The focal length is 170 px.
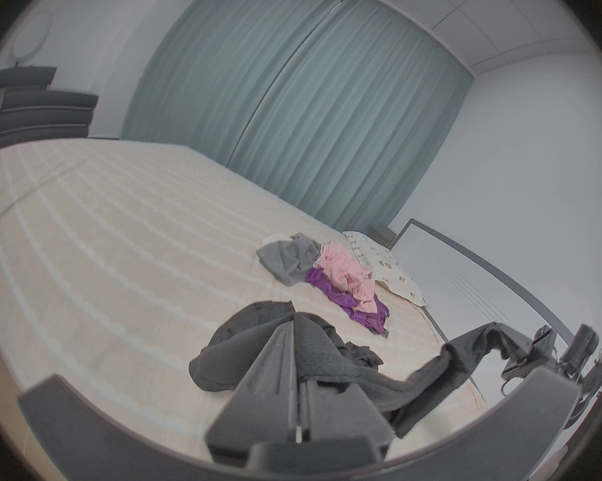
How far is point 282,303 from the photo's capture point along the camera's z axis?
36.5 centimetres

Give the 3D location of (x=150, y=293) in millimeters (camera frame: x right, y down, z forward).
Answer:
(-239, 86, 218)

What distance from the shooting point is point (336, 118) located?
1334mm

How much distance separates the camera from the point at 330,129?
54.09 inches

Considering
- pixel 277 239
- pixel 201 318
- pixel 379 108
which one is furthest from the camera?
pixel 379 108

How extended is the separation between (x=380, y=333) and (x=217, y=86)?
7.081 feet

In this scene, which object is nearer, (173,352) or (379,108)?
(173,352)

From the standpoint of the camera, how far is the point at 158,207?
393 mm

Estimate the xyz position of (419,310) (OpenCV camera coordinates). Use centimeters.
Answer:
(66.3, 39.3, 83.4)

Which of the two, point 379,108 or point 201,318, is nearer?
point 201,318

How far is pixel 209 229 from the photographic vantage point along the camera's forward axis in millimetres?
461

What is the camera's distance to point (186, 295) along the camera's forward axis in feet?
0.857

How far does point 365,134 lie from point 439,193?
831 mm

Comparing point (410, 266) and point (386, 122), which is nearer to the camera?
point (410, 266)

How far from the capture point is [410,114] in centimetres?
127.3

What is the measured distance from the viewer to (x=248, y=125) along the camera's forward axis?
1368mm

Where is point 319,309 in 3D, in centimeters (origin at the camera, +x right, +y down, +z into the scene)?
(4.9, 18.1, 44.1)

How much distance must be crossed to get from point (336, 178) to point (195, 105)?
5.179 feet

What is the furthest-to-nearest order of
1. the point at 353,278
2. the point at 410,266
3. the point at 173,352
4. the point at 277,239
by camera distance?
the point at 410,266 → the point at 277,239 → the point at 353,278 → the point at 173,352

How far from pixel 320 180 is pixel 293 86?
2.951 ft

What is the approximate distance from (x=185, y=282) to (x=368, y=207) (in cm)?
170.0

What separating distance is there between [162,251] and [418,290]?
119.3cm

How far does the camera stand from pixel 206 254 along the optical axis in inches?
14.81
